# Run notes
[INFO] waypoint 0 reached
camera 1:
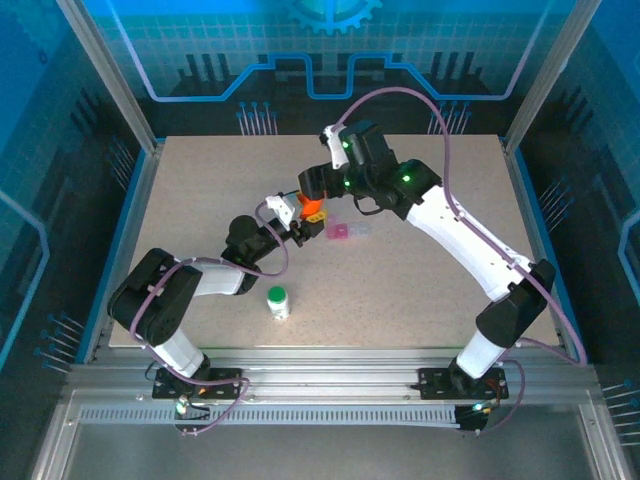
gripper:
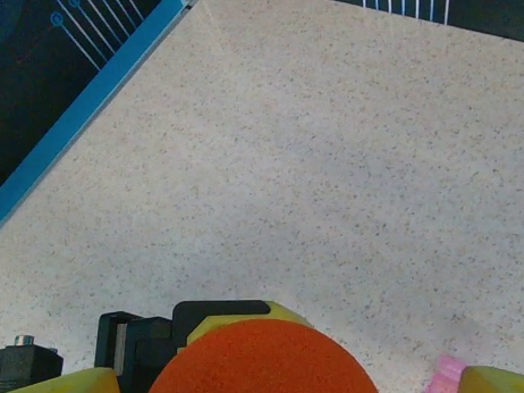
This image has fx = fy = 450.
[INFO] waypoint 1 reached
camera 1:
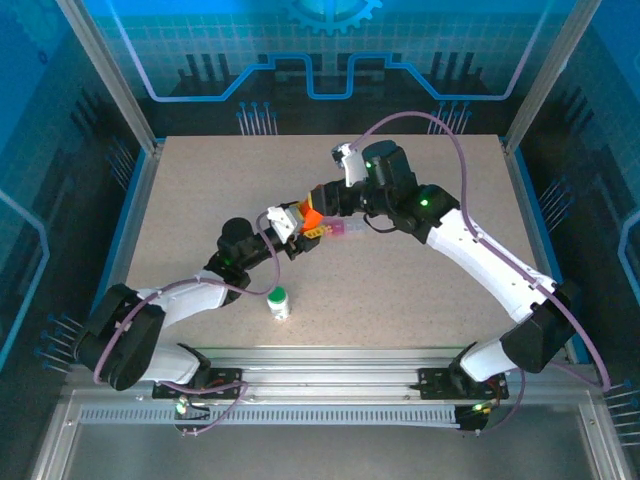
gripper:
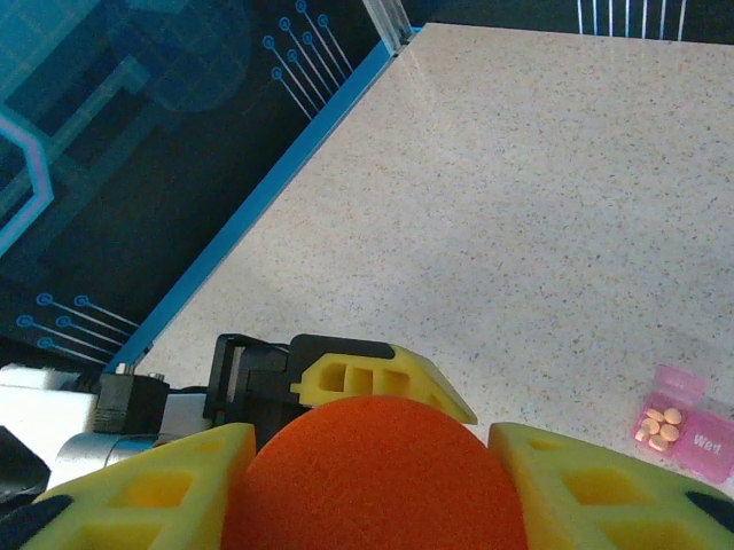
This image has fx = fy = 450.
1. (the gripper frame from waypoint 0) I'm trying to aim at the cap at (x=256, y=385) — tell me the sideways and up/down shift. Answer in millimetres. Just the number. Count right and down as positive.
[-6, -6]
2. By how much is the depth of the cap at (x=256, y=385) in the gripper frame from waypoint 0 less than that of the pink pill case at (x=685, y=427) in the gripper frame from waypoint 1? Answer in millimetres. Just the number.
216
